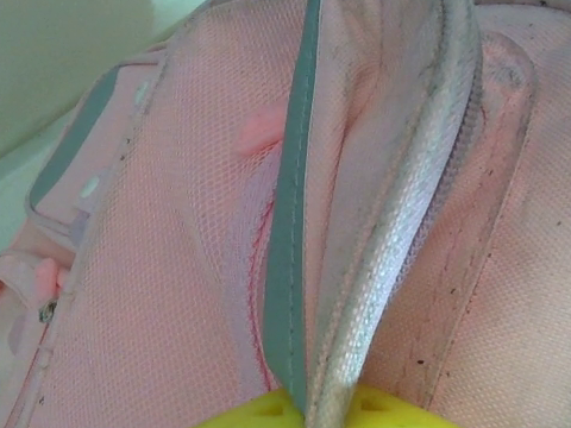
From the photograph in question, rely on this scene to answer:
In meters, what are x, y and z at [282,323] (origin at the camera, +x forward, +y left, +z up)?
(0.088, 0.000, -0.021)

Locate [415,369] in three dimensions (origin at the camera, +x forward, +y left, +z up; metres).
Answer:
(0.096, -0.028, -0.033)

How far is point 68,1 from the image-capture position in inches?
15.06

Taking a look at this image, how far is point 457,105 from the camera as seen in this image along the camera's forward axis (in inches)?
3.23

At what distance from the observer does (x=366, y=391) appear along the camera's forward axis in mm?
83

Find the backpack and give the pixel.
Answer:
(150, 260)

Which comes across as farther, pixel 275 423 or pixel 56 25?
pixel 56 25

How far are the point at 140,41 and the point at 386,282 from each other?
1.406 ft

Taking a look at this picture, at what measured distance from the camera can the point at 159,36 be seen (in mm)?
448

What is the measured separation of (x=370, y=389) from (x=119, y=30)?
421mm

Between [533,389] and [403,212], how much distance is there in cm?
4.6

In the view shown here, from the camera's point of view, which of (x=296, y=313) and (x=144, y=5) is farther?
(x=144, y=5)

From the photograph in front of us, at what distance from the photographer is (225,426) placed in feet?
0.241

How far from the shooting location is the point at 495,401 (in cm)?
8.9

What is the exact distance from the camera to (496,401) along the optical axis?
0.291ft

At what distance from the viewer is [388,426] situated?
2.76 inches

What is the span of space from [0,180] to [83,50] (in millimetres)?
135

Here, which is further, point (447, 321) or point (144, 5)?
point (144, 5)
